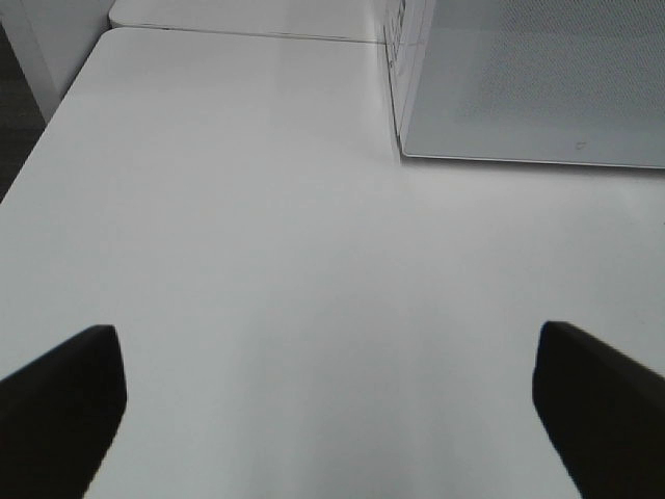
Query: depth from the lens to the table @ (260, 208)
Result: Around 459 mm.
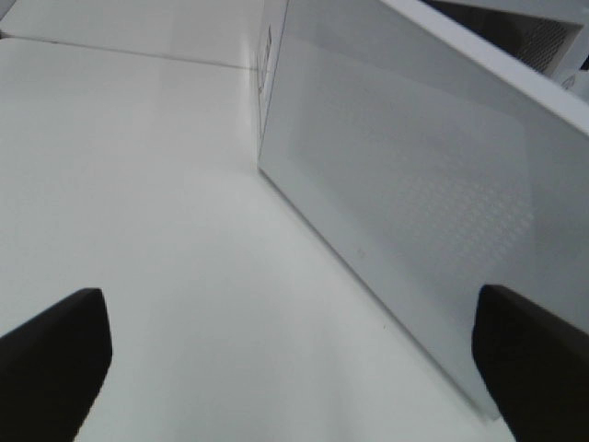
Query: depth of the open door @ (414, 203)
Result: Around 363 mm.
